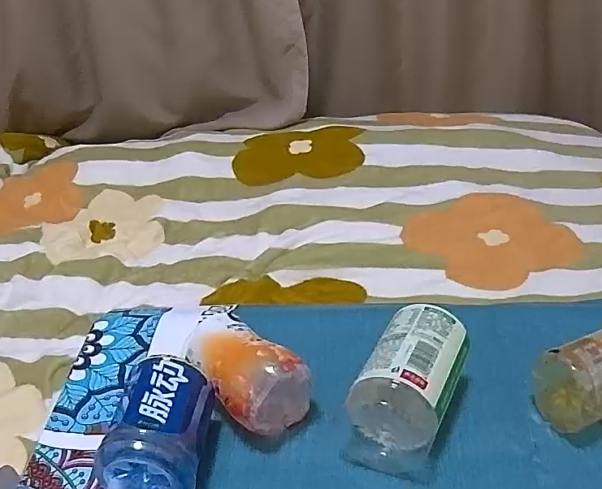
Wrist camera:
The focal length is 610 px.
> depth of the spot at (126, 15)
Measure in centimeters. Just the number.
138.7
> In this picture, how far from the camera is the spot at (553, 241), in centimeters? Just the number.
93.3
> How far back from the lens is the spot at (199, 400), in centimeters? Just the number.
38.2
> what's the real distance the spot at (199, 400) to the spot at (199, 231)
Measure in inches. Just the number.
27.7
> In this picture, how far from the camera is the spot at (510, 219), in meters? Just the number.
0.993
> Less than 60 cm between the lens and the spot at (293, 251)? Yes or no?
No
